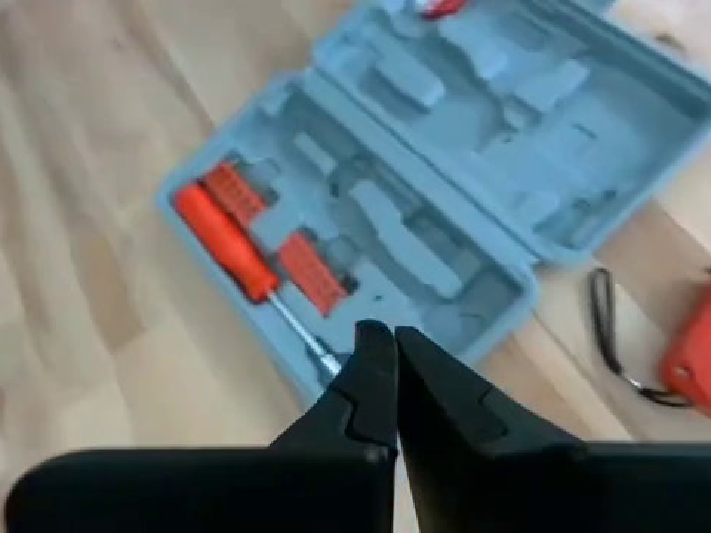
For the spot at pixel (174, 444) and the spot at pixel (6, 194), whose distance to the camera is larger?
the spot at pixel (6, 194)

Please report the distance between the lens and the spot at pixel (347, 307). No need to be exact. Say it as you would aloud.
two hundred fifty-two millimetres

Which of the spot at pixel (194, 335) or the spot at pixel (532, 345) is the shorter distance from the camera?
the spot at pixel (532, 345)

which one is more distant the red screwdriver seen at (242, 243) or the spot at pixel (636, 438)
the red screwdriver seen at (242, 243)

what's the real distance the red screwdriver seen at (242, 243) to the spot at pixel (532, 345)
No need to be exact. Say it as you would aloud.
one hundred sixty-six millimetres

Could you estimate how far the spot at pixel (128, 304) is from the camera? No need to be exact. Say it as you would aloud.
three hundred three millimetres

